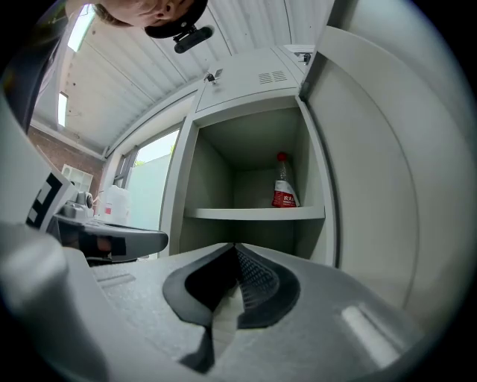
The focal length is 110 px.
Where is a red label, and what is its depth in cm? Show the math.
Location: (282, 199)
Opposite edges: (273, 199), (294, 199)
Size in the image = 294 - 273 = 21 px
Actual size ≈ 6.5 cm
Distance = focal length × actual size / size in the image = 110 × 6.5 / 21 = 34.0 cm
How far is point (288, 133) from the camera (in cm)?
31.4
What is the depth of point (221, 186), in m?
0.46
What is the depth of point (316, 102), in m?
0.14
